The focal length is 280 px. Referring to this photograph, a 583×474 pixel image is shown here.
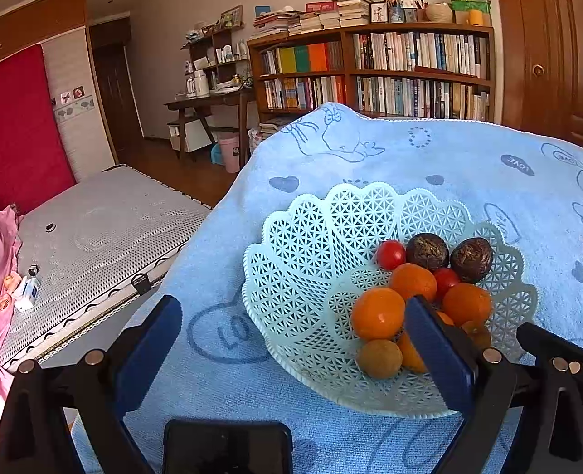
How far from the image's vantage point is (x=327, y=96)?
5.299 feet

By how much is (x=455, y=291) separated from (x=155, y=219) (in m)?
1.182

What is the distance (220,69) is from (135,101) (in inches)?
139.96

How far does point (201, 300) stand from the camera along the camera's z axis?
19.1 centimetres

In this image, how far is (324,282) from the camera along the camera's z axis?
23.5 centimetres

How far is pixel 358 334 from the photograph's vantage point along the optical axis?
0.173m

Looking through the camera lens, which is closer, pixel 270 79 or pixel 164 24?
pixel 270 79

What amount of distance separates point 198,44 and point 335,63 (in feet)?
5.495

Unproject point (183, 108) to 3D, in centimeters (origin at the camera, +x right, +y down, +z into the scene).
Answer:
(-113.4, -133.5, 254.9)

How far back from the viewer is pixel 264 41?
1568 millimetres

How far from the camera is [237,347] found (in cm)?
16.9

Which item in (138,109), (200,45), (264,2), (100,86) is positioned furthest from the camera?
(138,109)

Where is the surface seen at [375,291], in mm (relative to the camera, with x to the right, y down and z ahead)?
(57, 38, 183)

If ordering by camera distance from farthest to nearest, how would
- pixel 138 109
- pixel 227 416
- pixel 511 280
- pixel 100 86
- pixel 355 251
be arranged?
pixel 138 109 → pixel 100 86 → pixel 355 251 → pixel 511 280 → pixel 227 416

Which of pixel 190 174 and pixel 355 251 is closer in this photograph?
pixel 355 251

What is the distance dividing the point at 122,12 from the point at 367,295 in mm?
5806

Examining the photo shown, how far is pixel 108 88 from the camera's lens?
3.891 meters

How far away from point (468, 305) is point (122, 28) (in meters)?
5.790

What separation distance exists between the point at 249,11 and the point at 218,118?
51.38 inches

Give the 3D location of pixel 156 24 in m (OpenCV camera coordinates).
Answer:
(-1.957, -3.001, 2.779)

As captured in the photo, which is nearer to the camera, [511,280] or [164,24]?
[511,280]

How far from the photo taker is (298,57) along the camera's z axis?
1.608m

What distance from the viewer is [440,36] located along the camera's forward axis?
0.955m
